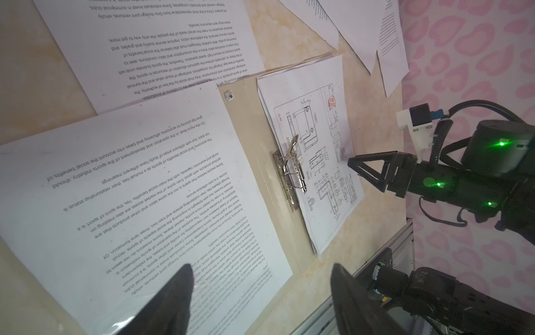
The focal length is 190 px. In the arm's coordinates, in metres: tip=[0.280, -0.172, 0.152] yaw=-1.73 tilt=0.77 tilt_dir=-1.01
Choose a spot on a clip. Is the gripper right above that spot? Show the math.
Clip: at (290, 174)
Spot straight below the gripper: (183, 218)
Error right in the image ≈ 0.163 m
Error up in the image ≈ 0.043 m
Image right, in the arm's axes = (cos(yaw), sin(yaw)) = (cos(-1.73), sin(-1.73)) = (-0.159, -0.987)
Image up, in the arm's axes = (-sin(yaw), cos(yaw)) = (0.987, -0.159)
Move = error right × image right + error up × image up = 0.163 × (-0.159, -0.987) + 0.043 × (0.987, -0.159) = (0.017, -0.168) m
Goal = tip + move = (0.280, -0.172) + (0.017, -0.168) = (0.297, -0.340) m
Length of the move = √(0.017² + (-0.168)²) = 0.169 m
Lined up (within 0.02 m)? 0.169 ≥ 0.02, so no
